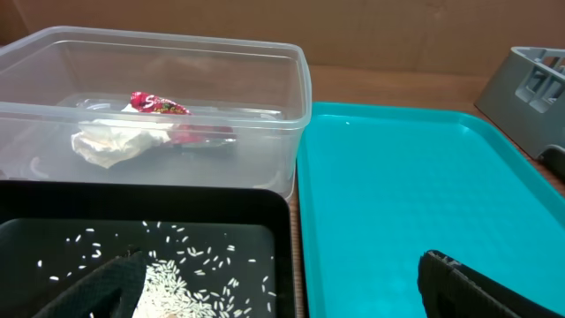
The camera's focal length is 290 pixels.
Report the depth difference of pixel (x=500, y=49) with respect to pixel (x=59, y=269). I need it in inches. Answer in JSON.
Answer:
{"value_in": 14.0}
Pixel (x=26, y=77) or pixel (x=246, y=200), farther from camera? Answer in JSON.
Answer:
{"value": "pixel (x=26, y=77)"}
Is pixel (x=109, y=112) in excess of 20 inches from the lens? Answer in JSON.
Answer:
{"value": false}
